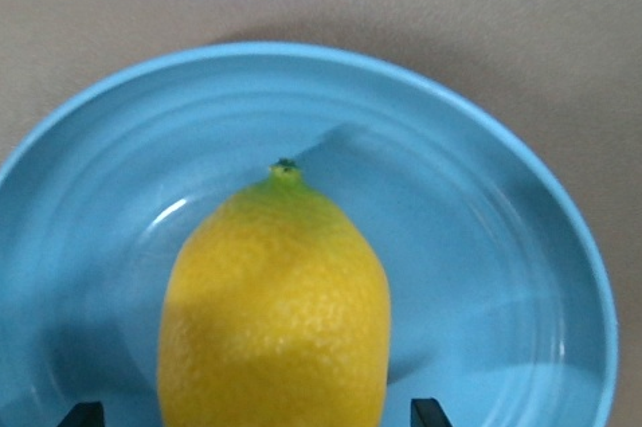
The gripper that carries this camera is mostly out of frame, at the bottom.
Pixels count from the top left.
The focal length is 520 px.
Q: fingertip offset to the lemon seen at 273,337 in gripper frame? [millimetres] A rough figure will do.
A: Right 6 mm, up 34 mm, back 32 mm
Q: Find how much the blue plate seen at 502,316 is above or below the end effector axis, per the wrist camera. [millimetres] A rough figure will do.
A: Up 29 mm
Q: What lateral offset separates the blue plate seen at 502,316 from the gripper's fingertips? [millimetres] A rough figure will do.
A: Right 76 mm
